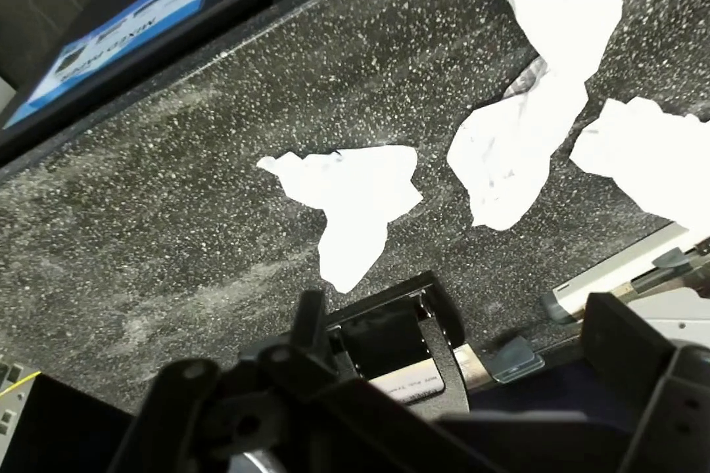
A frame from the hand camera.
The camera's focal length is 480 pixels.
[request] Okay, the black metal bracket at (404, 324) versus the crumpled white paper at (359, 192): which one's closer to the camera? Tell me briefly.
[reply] The crumpled white paper, I think.
